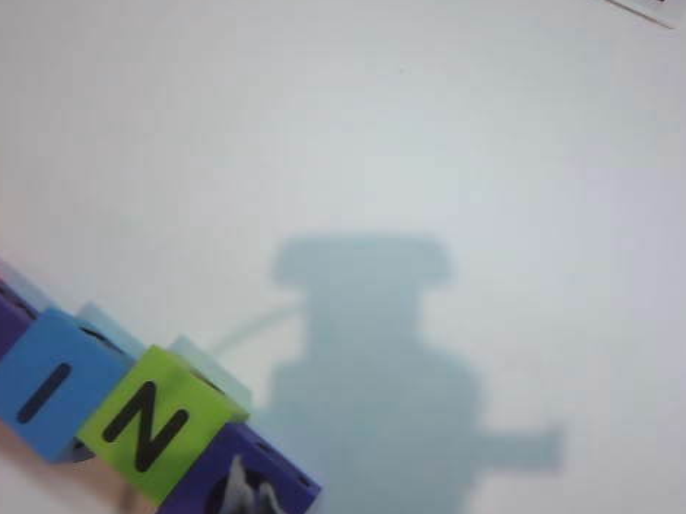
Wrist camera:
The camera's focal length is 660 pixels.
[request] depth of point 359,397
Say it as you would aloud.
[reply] Thirty-four centimetres.
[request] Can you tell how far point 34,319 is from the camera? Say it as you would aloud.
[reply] Thirty-two centimetres.
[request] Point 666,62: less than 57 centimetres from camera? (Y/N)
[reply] Y.
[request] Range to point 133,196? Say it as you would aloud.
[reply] Thirty-seven centimetres.
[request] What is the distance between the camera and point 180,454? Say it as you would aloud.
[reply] Twenty-nine centimetres.
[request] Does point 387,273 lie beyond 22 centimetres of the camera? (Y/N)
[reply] Y.
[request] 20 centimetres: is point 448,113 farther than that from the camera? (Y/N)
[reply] Y.
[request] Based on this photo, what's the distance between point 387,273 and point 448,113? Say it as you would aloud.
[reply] Ten centimetres.
